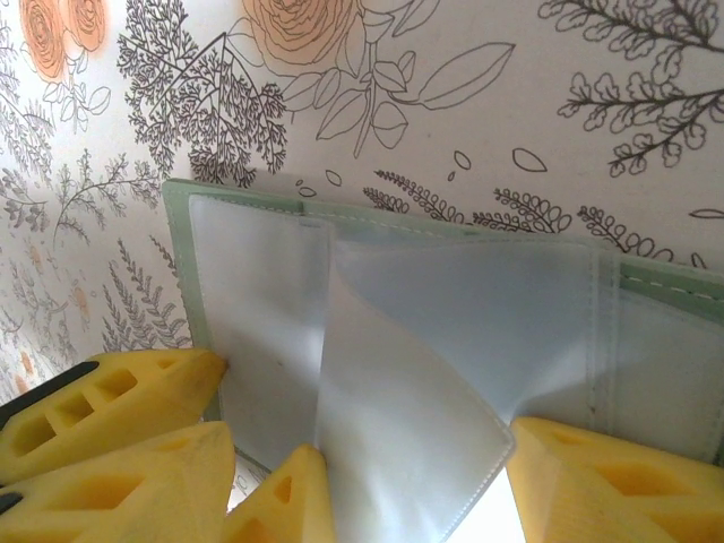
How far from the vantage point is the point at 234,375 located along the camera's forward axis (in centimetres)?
15.5

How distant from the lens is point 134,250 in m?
0.185

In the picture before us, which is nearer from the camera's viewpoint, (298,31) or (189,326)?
(298,31)

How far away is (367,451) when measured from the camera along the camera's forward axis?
11.6cm

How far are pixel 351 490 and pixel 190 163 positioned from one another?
4.42 inches

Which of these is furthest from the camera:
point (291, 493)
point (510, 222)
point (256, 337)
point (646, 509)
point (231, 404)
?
point (231, 404)

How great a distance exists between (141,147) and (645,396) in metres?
0.169

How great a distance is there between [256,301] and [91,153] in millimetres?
113

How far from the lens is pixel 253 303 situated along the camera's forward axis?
13.7 centimetres

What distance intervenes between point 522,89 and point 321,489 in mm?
105

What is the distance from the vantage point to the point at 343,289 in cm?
11.2

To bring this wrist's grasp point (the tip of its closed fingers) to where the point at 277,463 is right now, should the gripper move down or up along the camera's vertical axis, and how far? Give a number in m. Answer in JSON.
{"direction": "down", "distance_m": 0.034}

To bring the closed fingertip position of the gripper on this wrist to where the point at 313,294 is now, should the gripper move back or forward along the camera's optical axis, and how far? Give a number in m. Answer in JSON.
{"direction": "forward", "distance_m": 0.029}

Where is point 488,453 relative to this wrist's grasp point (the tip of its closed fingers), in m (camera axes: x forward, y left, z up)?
(0.006, -0.026, -0.005)

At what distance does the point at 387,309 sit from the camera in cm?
10.6

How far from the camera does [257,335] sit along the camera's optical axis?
0.462ft

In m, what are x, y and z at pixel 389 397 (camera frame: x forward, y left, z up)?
(0.108, -0.006, -0.031)

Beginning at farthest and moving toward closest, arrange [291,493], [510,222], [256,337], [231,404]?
[231,404] > [256,337] > [291,493] > [510,222]

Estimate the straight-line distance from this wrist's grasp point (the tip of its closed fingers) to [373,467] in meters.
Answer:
0.028

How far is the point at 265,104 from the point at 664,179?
0.307 ft

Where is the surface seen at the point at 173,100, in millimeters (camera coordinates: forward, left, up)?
(141, 62, 55)

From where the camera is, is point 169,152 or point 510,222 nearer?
point 510,222

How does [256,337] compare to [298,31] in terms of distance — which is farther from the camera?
[256,337]

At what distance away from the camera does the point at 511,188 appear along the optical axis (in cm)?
8.5

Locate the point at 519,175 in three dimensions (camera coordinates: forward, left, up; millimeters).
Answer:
(83, -29, 18)

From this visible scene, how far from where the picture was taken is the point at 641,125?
0.070 m

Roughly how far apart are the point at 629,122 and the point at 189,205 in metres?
0.118
